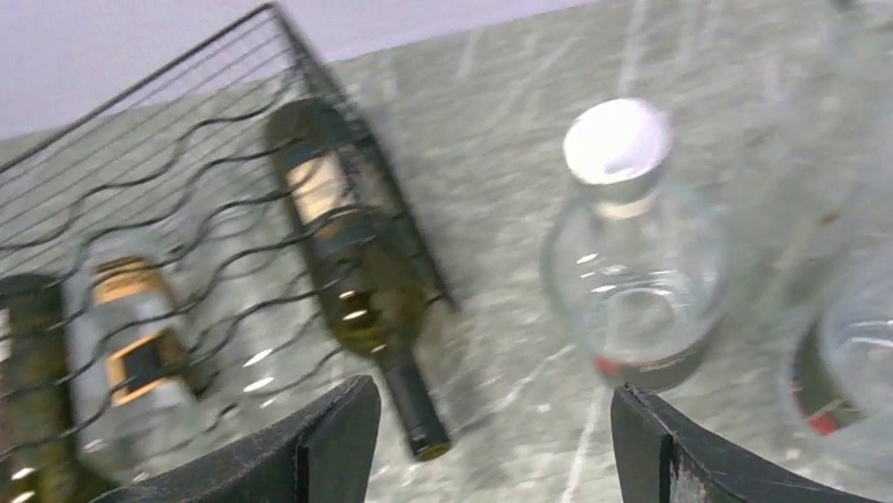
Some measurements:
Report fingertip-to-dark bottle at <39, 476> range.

About 42.9 cm straight-line.

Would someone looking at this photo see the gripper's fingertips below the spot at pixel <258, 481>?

No.

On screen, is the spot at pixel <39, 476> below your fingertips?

Yes.

